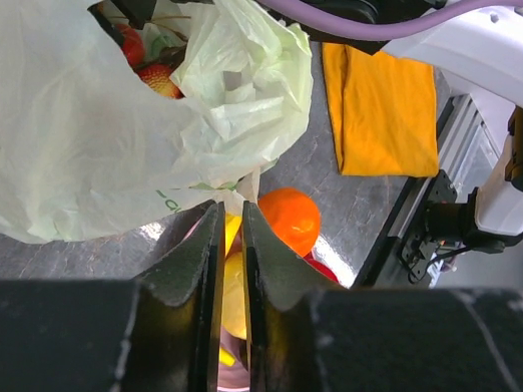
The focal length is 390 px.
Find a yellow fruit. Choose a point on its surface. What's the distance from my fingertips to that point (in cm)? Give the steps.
Where the fingertips would meet: at (232, 210), depth ≈ 14.9 cm
Yellow fruit: at (234, 323), depth ≈ 36.8 cm
Forward = object depth − fingertip depth = 36.8 − 14.9 = 21.9 cm
Right of the fingertips ≈ 0.0 cm
Down from the fingertips ≈ 13.3 cm
Straight-line distance = √(forward² + right² + down²) = √(21.9² + 0.0² + 13.3²) = 25.6 cm
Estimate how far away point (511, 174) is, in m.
0.362
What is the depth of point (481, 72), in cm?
25.5
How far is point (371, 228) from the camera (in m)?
0.587
